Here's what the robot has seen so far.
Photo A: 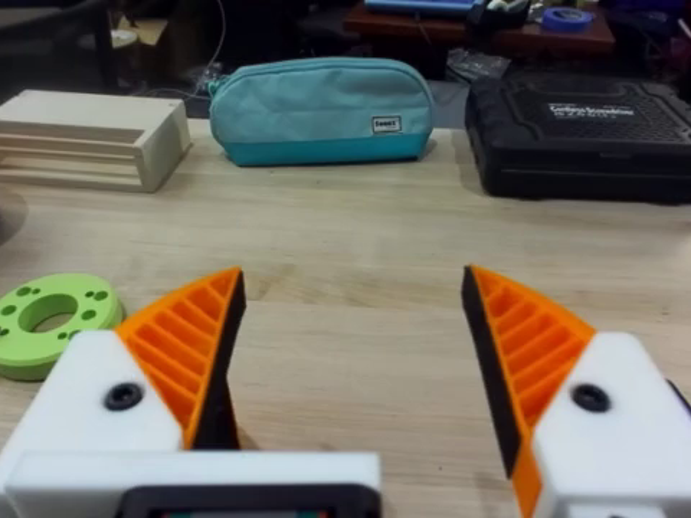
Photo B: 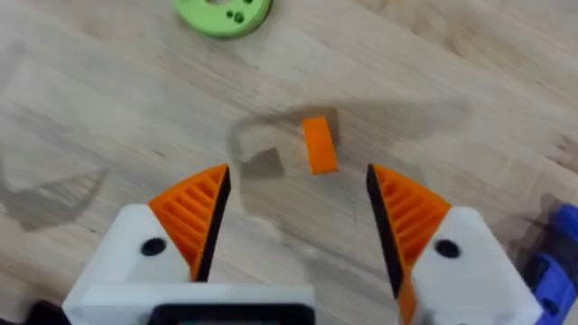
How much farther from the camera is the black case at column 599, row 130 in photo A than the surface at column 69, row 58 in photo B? 0.188 metres
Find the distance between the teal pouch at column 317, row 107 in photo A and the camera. 0.544 metres
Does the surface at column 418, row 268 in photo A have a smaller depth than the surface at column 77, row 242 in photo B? No
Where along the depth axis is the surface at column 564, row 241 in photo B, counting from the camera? 0.298 metres
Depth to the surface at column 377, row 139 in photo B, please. 0.319 metres
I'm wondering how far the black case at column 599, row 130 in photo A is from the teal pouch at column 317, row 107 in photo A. 0.278 metres
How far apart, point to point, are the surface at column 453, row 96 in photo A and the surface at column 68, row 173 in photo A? 1.145 metres
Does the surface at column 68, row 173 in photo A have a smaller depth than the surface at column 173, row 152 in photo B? No
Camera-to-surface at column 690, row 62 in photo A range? 2.274 metres
